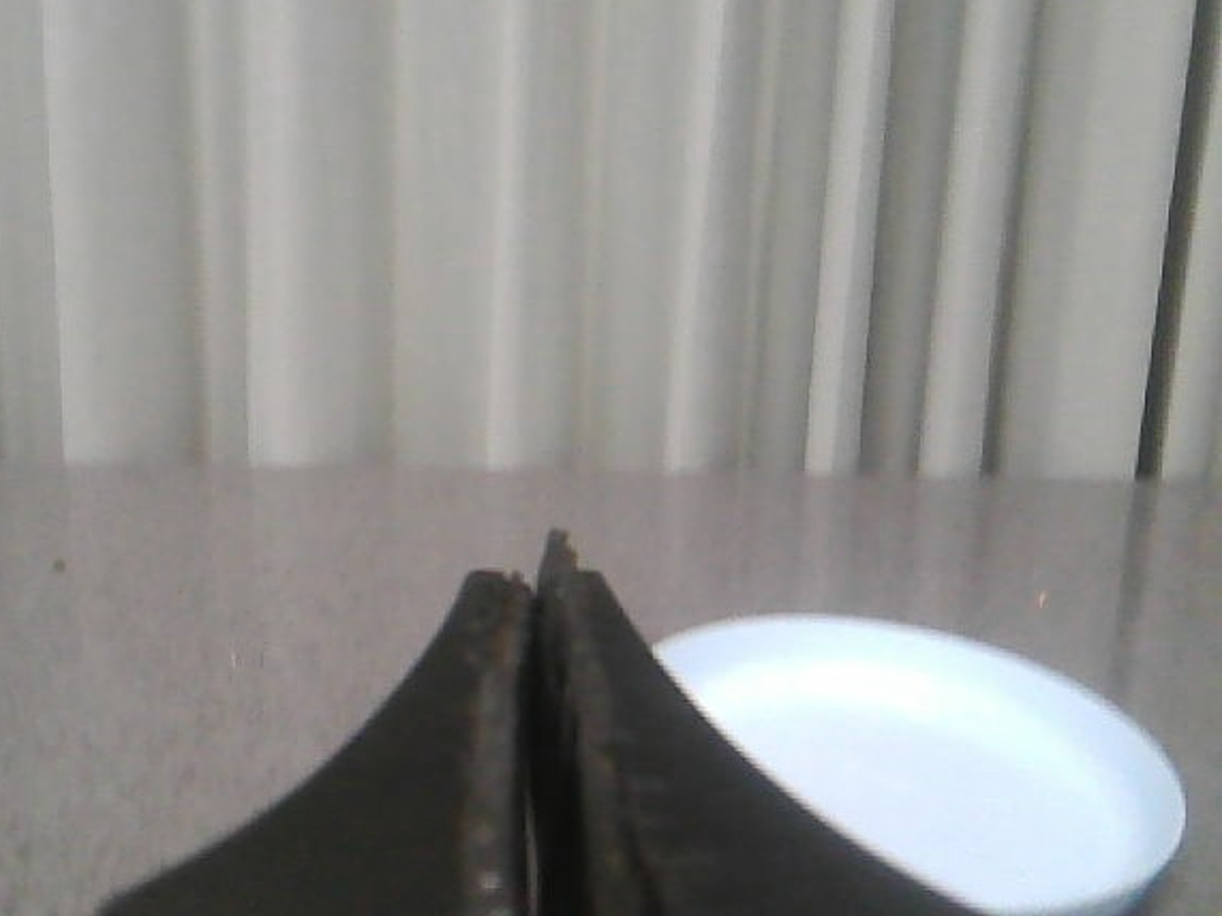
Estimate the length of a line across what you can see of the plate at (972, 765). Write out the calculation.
Real span ≈ 18.0 cm
Edges: (732, 620), (1154, 877)
Apparent span = √((1154 − 732)² + (877 − 620)²) = 494 px
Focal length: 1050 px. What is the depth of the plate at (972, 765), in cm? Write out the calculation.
Distance from the camera = focal length × real span ÷ apparent span = 1050 × 18.0 ÷ 494 = 38.3 cm
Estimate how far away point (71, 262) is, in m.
0.739
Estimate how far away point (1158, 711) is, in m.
0.421
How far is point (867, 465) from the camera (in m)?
0.796
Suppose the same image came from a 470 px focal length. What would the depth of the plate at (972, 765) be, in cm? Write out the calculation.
Distance from the camera = focal length × real span ÷ apparent span = 470 × 18.0 ÷ 494 = 17.1 cm
